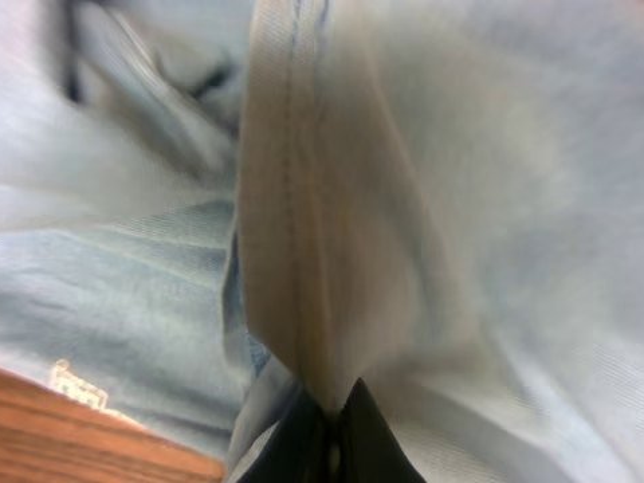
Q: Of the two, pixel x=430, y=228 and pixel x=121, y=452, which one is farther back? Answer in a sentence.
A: In terms of distance to the camera, between pixel x=430, y=228 and pixel x=121, y=452 the larger belongs to pixel x=121, y=452.
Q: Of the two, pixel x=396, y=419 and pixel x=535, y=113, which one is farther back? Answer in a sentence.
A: In terms of distance to the camera, between pixel x=396, y=419 and pixel x=535, y=113 the larger belongs to pixel x=396, y=419.
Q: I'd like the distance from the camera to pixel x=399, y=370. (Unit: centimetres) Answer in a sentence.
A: Looking through the camera, pixel x=399, y=370 is about 14.8 centimeters away.
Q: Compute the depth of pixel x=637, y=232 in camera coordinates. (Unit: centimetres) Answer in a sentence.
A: Pixel x=637, y=232 sits 13.7 centimeters from the camera.
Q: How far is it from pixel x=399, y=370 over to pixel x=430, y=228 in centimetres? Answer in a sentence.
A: A string stretched from pixel x=399, y=370 to pixel x=430, y=228 would measure 5.0 centimeters.
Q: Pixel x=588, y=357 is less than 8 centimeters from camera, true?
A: no
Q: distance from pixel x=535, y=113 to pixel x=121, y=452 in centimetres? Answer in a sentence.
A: A straight line from pixel x=535, y=113 to pixel x=121, y=452 would be 18.9 centimeters long.
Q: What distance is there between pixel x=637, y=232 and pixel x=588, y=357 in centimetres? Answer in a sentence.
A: Measured point to point, pixel x=637, y=232 and pixel x=588, y=357 are 4.5 centimeters apart.
